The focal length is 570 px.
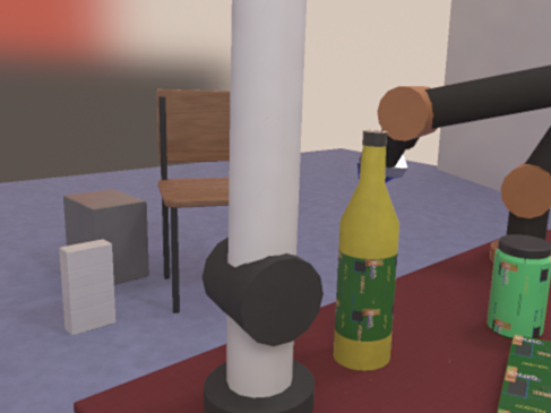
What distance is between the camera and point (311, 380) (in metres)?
0.632

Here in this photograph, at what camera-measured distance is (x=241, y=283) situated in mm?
554

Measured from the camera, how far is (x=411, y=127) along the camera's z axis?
3.366 feet

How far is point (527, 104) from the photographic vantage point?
38.59 inches

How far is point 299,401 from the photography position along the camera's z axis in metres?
0.597

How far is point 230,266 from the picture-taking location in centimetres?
58.5

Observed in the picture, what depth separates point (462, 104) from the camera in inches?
39.65

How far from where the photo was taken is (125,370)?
1904 millimetres

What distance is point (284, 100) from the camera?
1.743 feet
